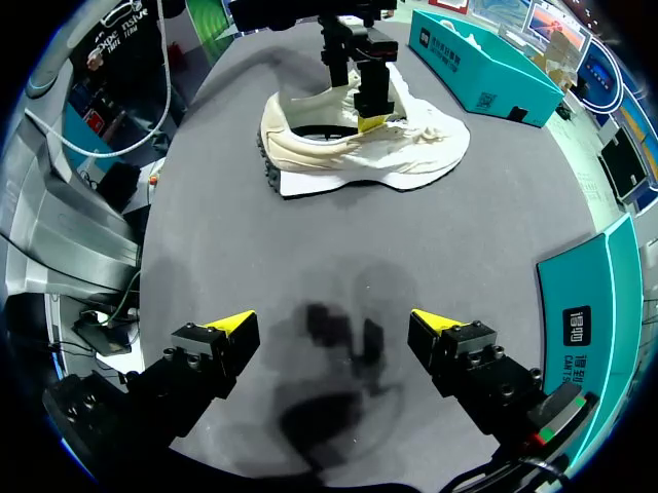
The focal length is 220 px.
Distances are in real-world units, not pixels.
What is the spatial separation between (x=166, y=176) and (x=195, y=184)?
0.10 metres

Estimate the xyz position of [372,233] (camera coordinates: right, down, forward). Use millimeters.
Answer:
(47, -3, 257)

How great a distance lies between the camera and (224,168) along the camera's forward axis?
305 mm

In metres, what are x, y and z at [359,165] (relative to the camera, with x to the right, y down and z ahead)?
(0.030, -0.081, 0.241)

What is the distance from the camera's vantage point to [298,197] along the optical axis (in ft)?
0.91

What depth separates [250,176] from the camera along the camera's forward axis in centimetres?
29.5

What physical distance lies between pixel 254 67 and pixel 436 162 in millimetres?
527

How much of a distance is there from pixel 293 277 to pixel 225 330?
0.539 ft

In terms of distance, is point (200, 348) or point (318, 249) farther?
point (318, 249)

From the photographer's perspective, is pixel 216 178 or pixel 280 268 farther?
pixel 216 178

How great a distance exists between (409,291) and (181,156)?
1.472ft

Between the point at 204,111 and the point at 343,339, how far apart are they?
524mm

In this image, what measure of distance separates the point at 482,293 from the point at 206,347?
28.7 cm

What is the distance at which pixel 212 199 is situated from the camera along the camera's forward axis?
0.29 meters

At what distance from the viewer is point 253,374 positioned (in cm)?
20.6

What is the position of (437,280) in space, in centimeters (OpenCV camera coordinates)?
(12.3, 5.3, 23.3)

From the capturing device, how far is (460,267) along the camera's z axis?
0.773 feet

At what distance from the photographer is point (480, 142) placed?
0.30 meters

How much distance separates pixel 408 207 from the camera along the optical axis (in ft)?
0.87

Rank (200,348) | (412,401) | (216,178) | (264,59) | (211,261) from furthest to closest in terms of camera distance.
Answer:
(264,59), (216,178), (211,261), (412,401), (200,348)

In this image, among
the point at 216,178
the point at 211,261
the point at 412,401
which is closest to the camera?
the point at 412,401

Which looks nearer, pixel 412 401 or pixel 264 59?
pixel 412 401

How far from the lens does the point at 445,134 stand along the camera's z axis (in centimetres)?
24.0
